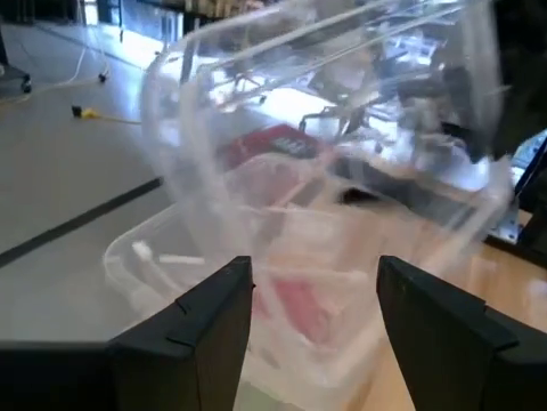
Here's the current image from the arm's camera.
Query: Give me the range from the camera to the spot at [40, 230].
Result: The spot at [40, 230] sits about 1.63 meters away.
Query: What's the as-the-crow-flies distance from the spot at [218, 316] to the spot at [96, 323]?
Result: Roughly 1.43 meters.
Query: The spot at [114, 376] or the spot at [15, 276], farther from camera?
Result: That would be the spot at [15, 276].
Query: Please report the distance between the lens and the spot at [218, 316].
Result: About 0.07 meters.
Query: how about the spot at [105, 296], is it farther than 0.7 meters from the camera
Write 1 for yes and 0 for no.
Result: 1
